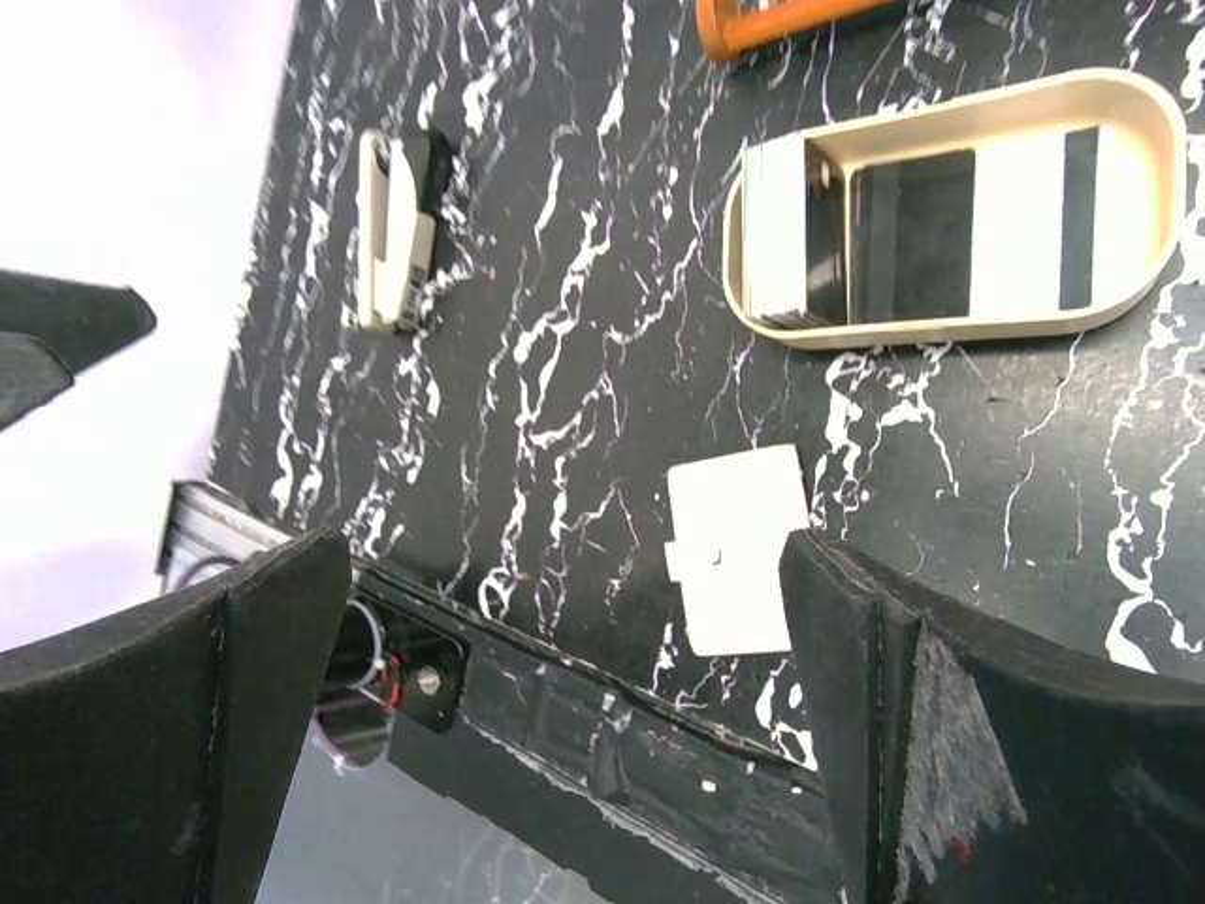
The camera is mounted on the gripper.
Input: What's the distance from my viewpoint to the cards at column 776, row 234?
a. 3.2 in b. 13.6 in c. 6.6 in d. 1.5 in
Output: b. 13.6 in
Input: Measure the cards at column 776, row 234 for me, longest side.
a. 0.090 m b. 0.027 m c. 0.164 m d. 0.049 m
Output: a. 0.090 m
